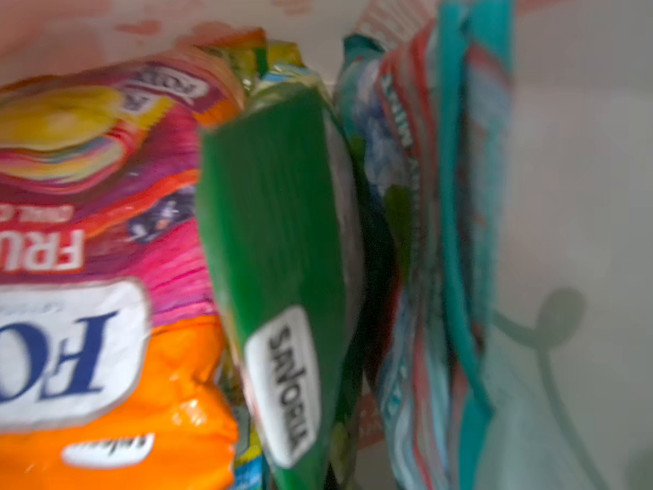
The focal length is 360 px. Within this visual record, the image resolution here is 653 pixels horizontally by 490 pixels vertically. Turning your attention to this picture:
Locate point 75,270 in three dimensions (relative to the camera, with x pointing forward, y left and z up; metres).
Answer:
(0.093, 0.067, -0.007)

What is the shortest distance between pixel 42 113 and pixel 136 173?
0.040 metres

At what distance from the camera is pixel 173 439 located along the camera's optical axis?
0.251ft

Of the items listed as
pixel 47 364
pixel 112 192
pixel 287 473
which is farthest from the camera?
pixel 112 192

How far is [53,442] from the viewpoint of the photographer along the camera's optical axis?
2.96 inches

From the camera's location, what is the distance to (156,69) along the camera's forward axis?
0.407ft

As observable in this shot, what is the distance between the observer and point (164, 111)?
114mm

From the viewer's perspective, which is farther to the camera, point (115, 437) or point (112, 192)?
point (112, 192)

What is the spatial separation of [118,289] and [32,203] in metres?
0.038

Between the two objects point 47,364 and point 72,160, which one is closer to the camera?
point 47,364

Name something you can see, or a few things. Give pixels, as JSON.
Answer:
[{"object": "green packet", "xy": [281, 229]}]

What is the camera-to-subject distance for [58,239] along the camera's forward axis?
3.80 inches

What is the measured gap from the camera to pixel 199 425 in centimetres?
7.7

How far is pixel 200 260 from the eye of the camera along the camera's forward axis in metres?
0.091

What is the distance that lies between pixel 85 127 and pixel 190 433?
0.301 feet

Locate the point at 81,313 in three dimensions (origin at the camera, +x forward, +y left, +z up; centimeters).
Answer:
(8.8, 6.2, -1.6)

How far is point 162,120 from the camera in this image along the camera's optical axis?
4.44 inches
